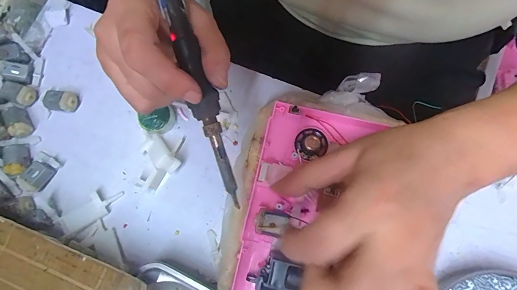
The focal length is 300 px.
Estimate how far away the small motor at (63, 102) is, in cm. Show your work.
Edge pixels: (42, 98), (80, 103)
Actual size ≈ 3.8 cm
Size in pixels = sqrt((80 - 42)^2 + (103 - 98)^2) = 38 px
Distance = focal length * actual size / size in pixels = 300 * 3.8 / 38 = 30.0 cm
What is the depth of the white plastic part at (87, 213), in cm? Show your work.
Edge pixels: (61, 226), (123, 191)
Actual size ≈ 6.5 cm
Size in pixels = sqrt((123 - 61)^2 + (226 - 191)^2) = 71 px
Distance = focal length * actual size / size in pixels = 300 * 6.5 / 71 = 27.5 cm
